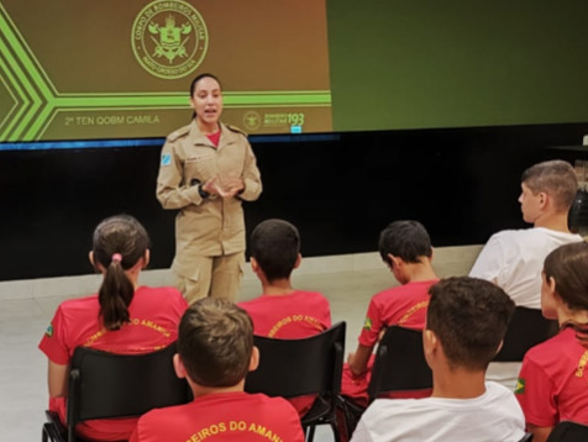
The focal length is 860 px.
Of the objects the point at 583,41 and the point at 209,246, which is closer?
the point at 209,246

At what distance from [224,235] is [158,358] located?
216 centimetres

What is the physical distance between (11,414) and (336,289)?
3554 millimetres

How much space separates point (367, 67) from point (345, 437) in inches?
198

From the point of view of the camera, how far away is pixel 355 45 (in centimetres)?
769

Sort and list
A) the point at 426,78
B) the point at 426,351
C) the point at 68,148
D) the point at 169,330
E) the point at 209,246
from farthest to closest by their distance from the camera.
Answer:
1. the point at 426,78
2. the point at 68,148
3. the point at 209,246
4. the point at 169,330
5. the point at 426,351

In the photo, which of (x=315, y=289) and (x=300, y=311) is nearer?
(x=300, y=311)

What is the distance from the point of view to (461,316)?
2129 mm

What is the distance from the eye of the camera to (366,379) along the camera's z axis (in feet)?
10.7

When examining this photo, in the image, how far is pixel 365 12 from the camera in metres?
7.71

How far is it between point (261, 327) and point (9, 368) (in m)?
2.51

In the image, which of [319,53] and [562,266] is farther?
[319,53]

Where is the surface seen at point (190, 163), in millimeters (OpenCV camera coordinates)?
(-585, -324, 4807)

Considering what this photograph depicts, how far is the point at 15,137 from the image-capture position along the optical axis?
648 centimetres

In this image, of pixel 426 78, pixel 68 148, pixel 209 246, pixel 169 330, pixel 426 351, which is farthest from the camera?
pixel 426 78

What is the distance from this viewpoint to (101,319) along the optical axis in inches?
108

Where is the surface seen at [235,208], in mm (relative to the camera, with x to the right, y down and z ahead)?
(-336, -73, 4833)

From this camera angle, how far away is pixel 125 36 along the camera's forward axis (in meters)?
6.77

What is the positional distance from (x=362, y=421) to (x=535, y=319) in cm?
178

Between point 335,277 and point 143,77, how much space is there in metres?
2.43

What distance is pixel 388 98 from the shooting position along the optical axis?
7.92m

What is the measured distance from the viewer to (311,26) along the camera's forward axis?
7475 mm

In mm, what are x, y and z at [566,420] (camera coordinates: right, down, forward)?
(675, 501, 2238)
